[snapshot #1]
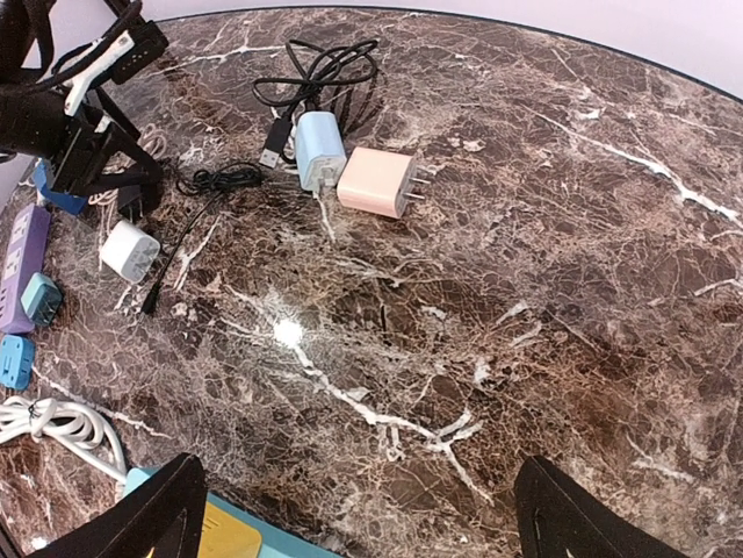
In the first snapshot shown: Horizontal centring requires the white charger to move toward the right.
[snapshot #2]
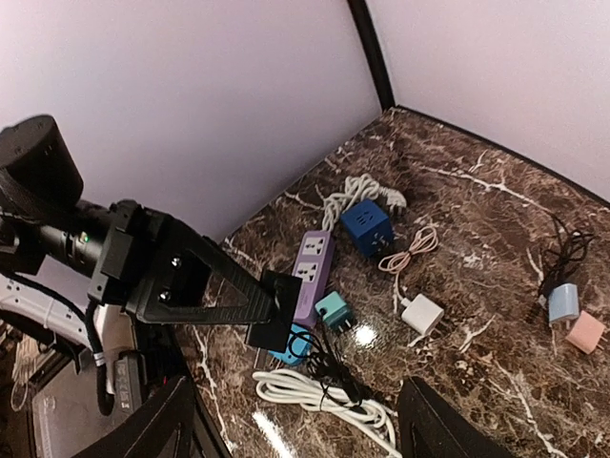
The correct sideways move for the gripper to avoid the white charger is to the left.
